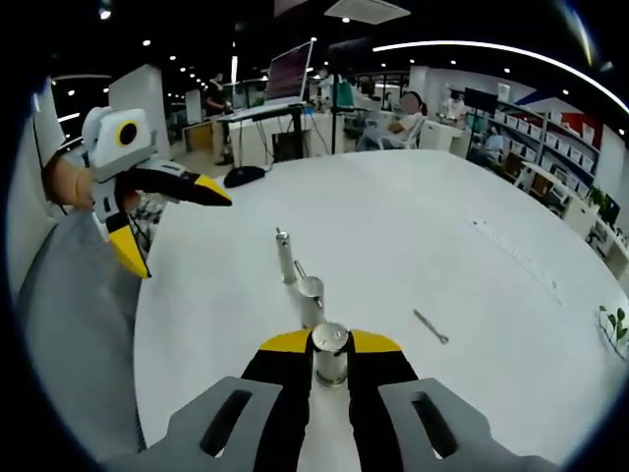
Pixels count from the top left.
For this photo, is the end metal pin at (329,361) or point (329,269) closer to the camera? end metal pin at (329,361)
For this photo, is point (369,117) or point (208,296) closer to the camera? point (208,296)
For this photo, is point (268,277) or point (191,98) closer to the camera? point (268,277)
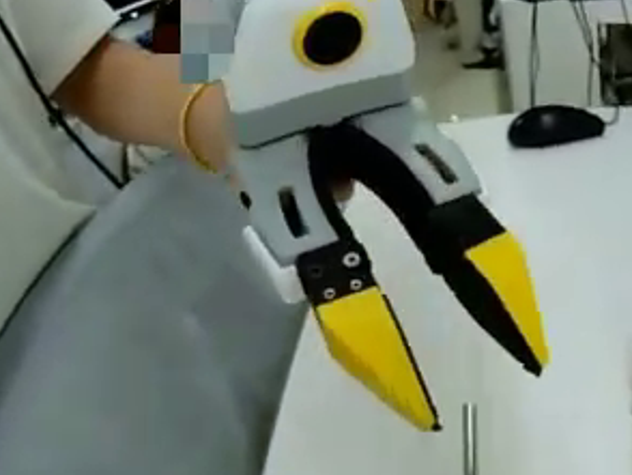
For this photo, is point (504,317) or point (433,102) closer to the camera? point (504,317)
For this photo, is point (132,372) or point (431,301) closer to the camera? point (132,372)
For this photo, is point (439,82) or point (302,142) closer to the camera? point (302,142)
